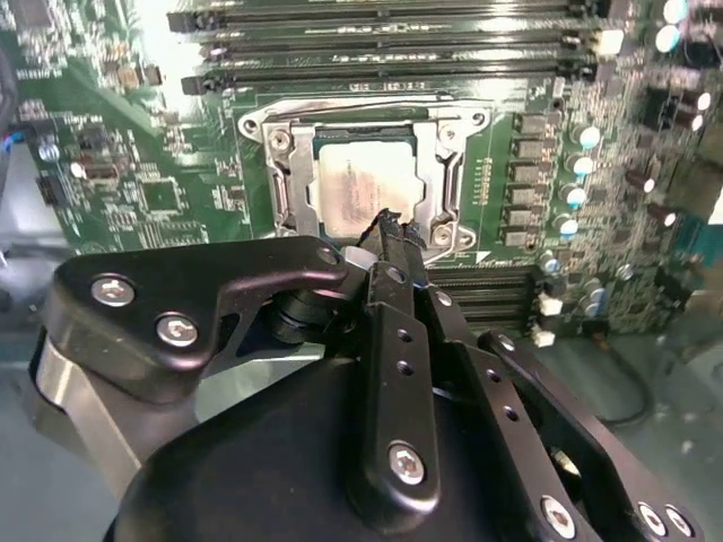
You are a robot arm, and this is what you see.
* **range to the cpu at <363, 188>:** 190 mm
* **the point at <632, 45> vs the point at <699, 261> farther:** The point at <699, 261>
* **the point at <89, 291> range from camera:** 67 mm
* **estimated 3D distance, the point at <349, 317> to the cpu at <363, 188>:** 90 mm
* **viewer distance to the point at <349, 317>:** 114 mm
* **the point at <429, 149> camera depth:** 183 mm
